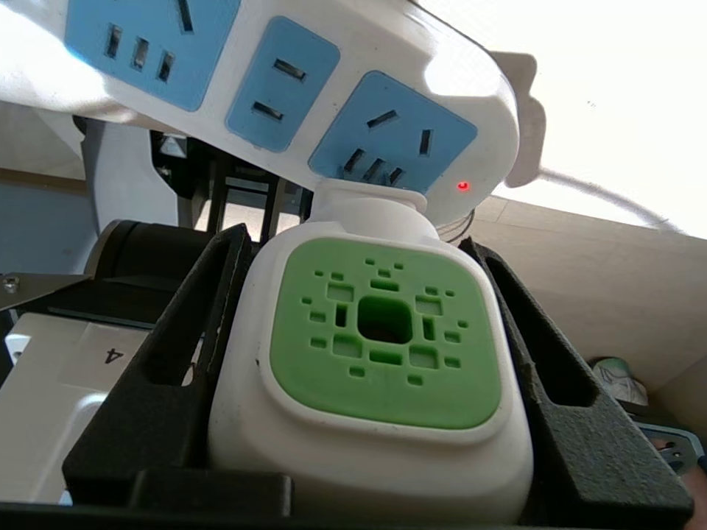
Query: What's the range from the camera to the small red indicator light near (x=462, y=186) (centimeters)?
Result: 14.1
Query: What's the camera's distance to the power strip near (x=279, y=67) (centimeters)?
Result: 11.7
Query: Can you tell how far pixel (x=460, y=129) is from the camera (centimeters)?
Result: 12.8
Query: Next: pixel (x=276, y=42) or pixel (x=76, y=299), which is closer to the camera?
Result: pixel (x=276, y=42)
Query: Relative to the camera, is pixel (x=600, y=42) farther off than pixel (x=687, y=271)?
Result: nope
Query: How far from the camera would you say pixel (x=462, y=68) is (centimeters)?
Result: 12.1
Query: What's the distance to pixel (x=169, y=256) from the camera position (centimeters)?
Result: 38.7
